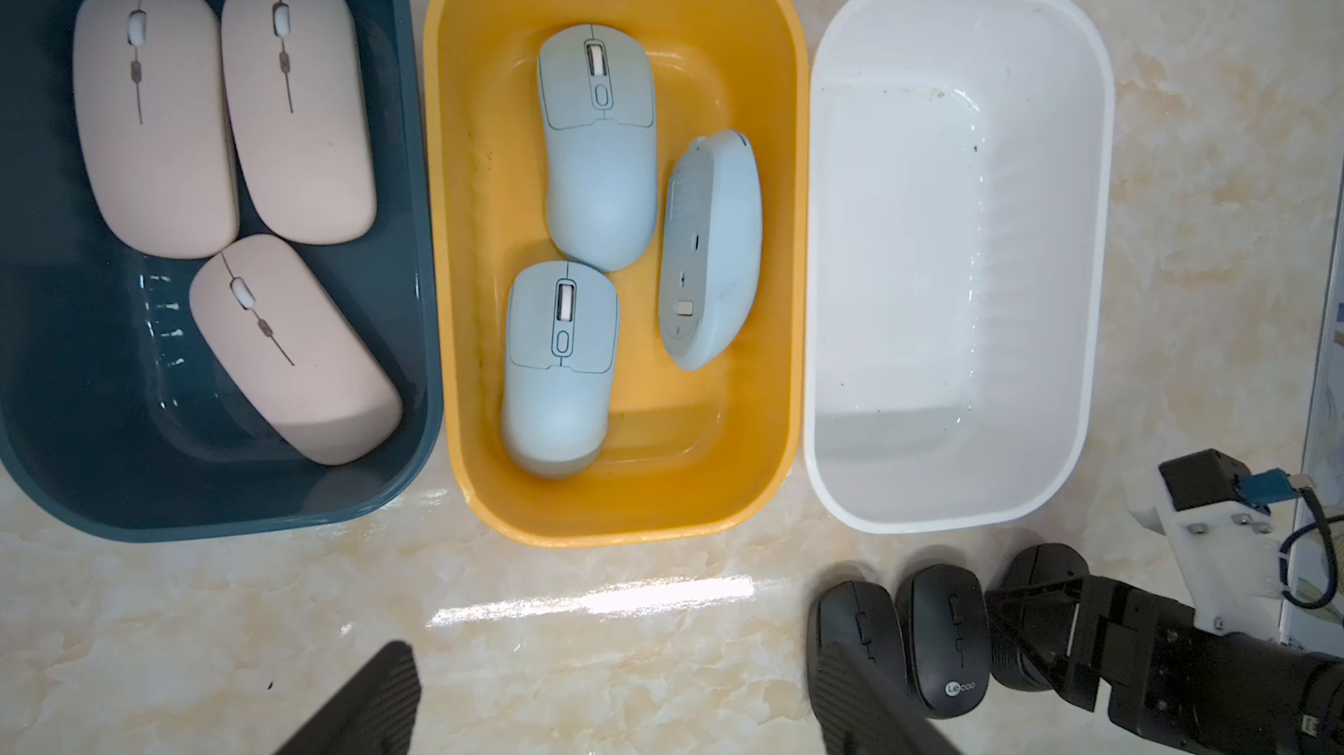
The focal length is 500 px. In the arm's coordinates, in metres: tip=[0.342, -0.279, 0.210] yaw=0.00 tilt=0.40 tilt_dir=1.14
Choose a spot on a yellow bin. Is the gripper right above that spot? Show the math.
Yellow bin: at (446, 337)
Spot straight below the gripper: (564, 459)
Gap right in the picture ≈ -0.050 m
Gap up in the picture ≈ 0.058 m
Picture right, in the arm's axes = (cos(yaw), sin(yaw)) = (cos(0.00), sin(0.00)) = (1.000, 0.000)
Picture up, in the arm's axes = (-sin(yaw), cos(yaw)) = (0.000, 1.000)
Move = gap right · picture right + gap up · picture up = -0.050 · (1.000, 0.000) + 0.058 · (0.000, 1.000) = (-0.050, 0.058) m
New position = tip + move = (0.342, -0.279) + (-0.050, 0.058) = (0.292, -0.221) m
Length of the move = √((-0.050)² + 0.058²) = 0.077 m
Lined up (within 0.02 m)? 0.077 ≥ 0.02, so no
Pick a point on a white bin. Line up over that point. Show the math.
White bin: at (1100, 183)
Spot straight below the gripper: (564, 459)
Gap right in the picture ≈ 0.267 m
Gap up in the picture ≈ 0.129 m
Picture right, in the arm's axes = (cos(yaw), sin(yaw)) = (cos(0.00), sin(0.00)) = (1.000, 0.000)
Picture up, in the arm's axes = (-sin(yaw), cos(yaw)) = (0.000, 1.000)
Move = gap right · picture right + gap up · picture up = 0.267 · (1.000, 0.000) + 0.129 · (0.000, 1.000) = (0.267, 0.129) m
New position = tip + move = (0.342, -0.279) + (0.267, 0.129) = (0.609, -0.150) m
Length of the move = √(0.267² + 0.129²) = 0.297 m
Lined up before the move (within 0.02 m)? 0.297 ≥ 0.02, so no
